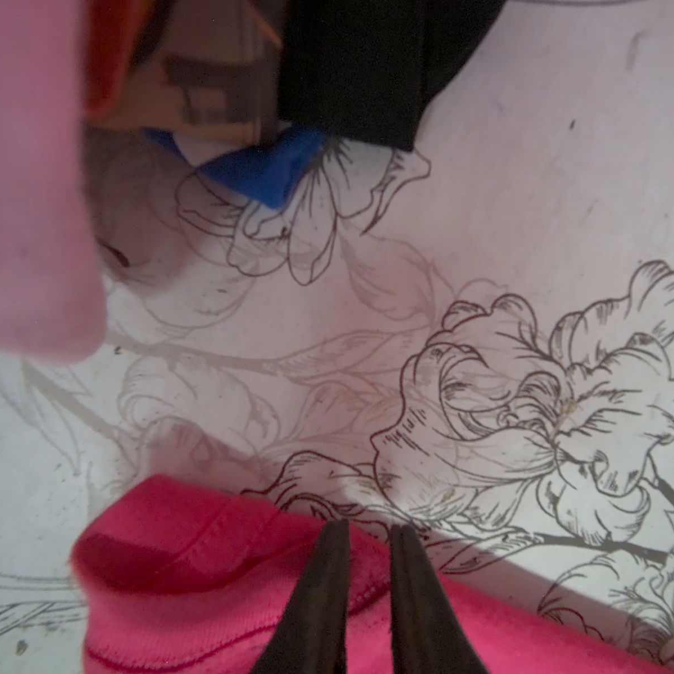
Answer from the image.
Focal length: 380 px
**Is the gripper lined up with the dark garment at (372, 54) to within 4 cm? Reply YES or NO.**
NO

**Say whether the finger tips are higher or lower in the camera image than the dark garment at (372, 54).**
The finger tips are lower in the camera image.

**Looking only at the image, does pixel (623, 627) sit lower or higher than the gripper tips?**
Pixel (623, 627) is lower in the image.

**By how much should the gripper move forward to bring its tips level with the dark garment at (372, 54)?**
The dark garment at (372, 54) is 1.9 cm ahead.

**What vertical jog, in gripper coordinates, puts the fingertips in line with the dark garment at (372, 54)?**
Go 9.9 cm up.

